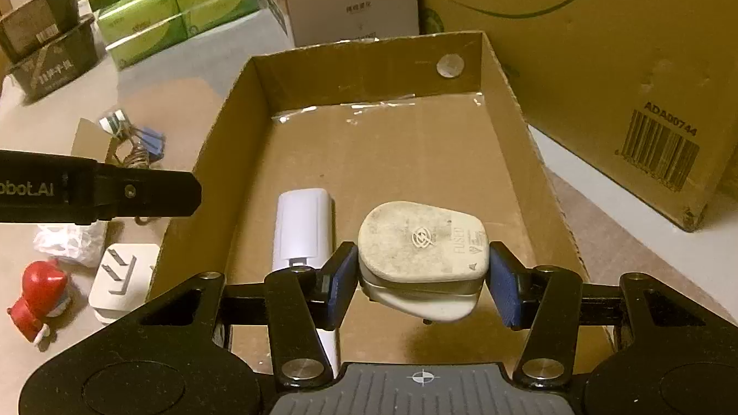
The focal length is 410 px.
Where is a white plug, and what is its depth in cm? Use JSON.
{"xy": [120, 286], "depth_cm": 20.2}
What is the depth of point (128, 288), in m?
0.205
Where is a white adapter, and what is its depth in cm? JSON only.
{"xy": [424, 256], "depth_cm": 12.5}
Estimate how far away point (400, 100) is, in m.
0.381
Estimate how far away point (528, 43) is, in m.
0.307
